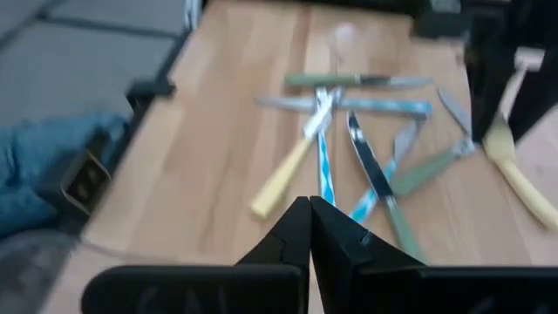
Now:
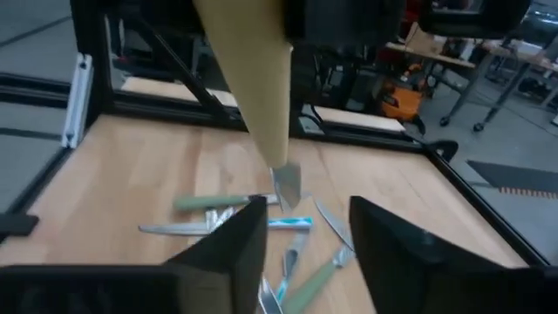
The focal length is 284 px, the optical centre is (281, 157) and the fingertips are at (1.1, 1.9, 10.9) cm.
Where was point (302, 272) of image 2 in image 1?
[414, 156]
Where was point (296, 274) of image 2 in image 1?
[407, 157]
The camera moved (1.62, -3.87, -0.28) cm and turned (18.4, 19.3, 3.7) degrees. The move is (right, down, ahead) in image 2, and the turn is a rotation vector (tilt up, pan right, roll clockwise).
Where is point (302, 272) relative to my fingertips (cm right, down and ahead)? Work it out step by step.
In image 1: (414, 156)
Lens distortion: small
Corrected for the turn = (414, 156) rotated by (-18.4, -19.3, -3.7) degrees = (315, 241)
Shift in y = 241 - 272 = -31 px
Pixels from centre = 241 - 157 = 84 px
Depth = (focal length × move down - pixels from centre × move ahead) / shift = (284 × (-3.87) - 84 × (-0.28)) / (-31) = (-1099.08 - (-23.52)) / (-31) = -1075.56 / (-31) = 34.7 cm
Right of the camera = (x - centre x) × depth / focal length = (302 - 281) × 34.7 / 284 = 2.6 cm
Down from the camera = (y - centre y) × depth / focal length = (272 - 157) × 34.7 / 284 = 14.1 cm
From the fingertips = (right, down, depth) - fingertips = (2.6, 14.1, 34.7) - (1.1, 1.9, 10.9) = (1.5, 12.2, 23.8) cm
Would closing now pinch that exact spot? no
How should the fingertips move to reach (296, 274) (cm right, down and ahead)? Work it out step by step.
In image 1: (407, 157)
Lens distortion: small
Corrected for the turn = (407, 157) rotated by (-18.4, -19.3, -3.7) degrees = (309, 243)
Shift in y = 243 - 274 = -31 px
Pixels from centre = 243 - 157 = 86 px
Depth = (focal length × move down - pixels from centre × move ahead) / shift = (284 × (-3.87) - 86 × (-0.28)) / (-31) = (-1099.08 - (-24.08)) / (-31) = -1075 / (-31) = 34.7 cm
Right of the camera = (x - centre x) × depth / focal length = (296 - 281) × 34.7 / 284 = 1.8 cm
Down from the camera = (y - centre y) × depth / focal length = (274 - 157) × 34.7 / 284 = 14.3 cm
From the fingertips = (right, down, depth) - fingertips = (1.8, 14.3, 34.7) - (1.1, 1.9, 10.9) = (0.7, 12.4, 23.8) cm
Would closing now pinch that exact spot? no
